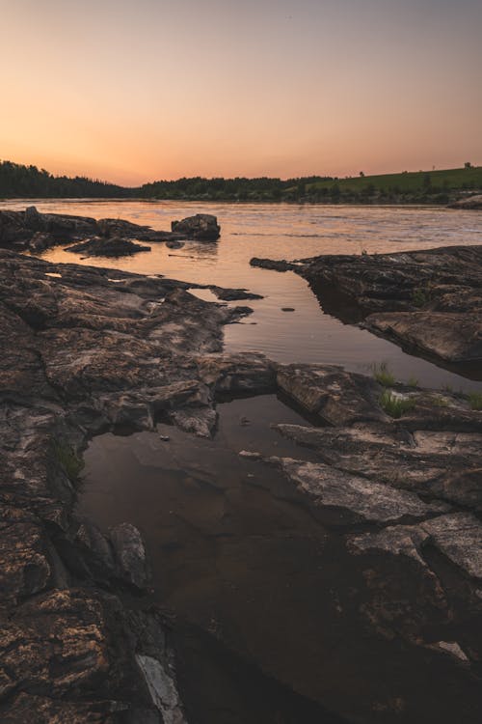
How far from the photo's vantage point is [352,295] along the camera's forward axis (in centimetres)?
2638

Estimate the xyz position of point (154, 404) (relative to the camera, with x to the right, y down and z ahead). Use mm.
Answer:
(-1977, 983, 9922)

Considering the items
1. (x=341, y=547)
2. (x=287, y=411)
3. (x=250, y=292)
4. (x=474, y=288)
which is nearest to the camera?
(x=341, y=547)

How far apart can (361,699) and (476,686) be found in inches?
47.3

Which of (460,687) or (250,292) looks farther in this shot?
(250,292)

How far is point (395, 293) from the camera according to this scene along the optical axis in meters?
23.8

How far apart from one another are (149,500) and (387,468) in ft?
13.8

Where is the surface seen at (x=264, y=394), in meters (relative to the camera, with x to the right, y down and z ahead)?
(0.63, 0.86, 11.56)

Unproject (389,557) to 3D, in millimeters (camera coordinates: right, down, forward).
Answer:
(2047, 2683, 5949)

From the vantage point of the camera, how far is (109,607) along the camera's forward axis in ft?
14.4

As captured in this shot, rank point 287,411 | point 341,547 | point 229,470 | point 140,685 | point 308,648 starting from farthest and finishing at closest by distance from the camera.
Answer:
1. point 287,411
2. point 229,470
3. point 341,547
4. point 308,648
5. point 140,685

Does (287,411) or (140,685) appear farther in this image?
(287,411)

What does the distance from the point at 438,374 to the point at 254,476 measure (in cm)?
896

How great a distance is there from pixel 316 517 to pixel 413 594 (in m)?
1.74

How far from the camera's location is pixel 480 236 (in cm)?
5041

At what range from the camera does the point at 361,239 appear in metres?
51.0

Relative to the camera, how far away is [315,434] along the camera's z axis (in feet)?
29.8

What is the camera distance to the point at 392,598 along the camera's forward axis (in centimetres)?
534

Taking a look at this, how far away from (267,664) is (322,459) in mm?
4200

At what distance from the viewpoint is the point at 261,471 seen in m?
7.95

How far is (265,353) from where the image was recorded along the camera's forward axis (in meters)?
15.0

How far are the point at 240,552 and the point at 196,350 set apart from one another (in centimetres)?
881

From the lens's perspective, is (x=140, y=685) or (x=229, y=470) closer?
(x=140, y=685)
